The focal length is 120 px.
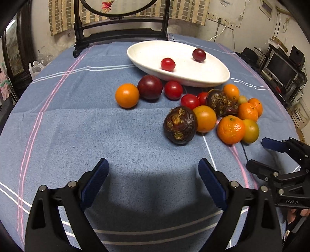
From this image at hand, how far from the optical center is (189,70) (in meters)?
0.25

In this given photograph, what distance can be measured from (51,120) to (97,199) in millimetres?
153

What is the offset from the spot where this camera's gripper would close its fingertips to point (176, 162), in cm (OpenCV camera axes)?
(2.6, 0.5, 0.2)

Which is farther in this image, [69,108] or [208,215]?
[69,108]

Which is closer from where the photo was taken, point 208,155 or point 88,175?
point 88,175

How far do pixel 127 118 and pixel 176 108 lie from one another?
7.0cm

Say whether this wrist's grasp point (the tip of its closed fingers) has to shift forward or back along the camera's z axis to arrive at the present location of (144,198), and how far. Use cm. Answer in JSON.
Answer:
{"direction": "back", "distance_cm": 2.4}

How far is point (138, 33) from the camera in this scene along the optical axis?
1.143ft

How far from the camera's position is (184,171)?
126mm

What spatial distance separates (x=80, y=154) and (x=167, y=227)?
13.0 centimetres

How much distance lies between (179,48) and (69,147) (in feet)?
1.28

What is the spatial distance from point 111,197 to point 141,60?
28.1 centimetres

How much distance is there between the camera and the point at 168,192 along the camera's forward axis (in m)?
0.11

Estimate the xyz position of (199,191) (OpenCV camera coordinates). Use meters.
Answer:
(0.052, 0.071, 0.112)

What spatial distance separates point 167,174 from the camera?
0.12 meters

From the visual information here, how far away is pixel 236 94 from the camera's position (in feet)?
0.62

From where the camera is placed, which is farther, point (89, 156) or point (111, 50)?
point (111, 50)

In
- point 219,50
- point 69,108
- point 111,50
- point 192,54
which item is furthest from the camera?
point 219,50

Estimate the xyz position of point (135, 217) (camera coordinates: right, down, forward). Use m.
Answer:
(-0.018, 0.090, 0.094)

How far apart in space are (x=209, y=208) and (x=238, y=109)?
0.548 feet

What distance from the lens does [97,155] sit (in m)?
0.13

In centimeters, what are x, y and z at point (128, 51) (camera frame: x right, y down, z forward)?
(-5.6, -16.9, 22.3)

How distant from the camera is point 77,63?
0.27 metres

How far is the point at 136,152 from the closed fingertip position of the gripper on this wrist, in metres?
0.02

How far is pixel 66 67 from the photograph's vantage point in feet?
0.83

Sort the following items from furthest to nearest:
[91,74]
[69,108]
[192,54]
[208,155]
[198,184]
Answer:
[192,54]
[91,74]
[69,108]
[208,155]
[198,184]

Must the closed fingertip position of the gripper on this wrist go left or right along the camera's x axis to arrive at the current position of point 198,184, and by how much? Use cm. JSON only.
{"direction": "right", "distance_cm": 5.1}
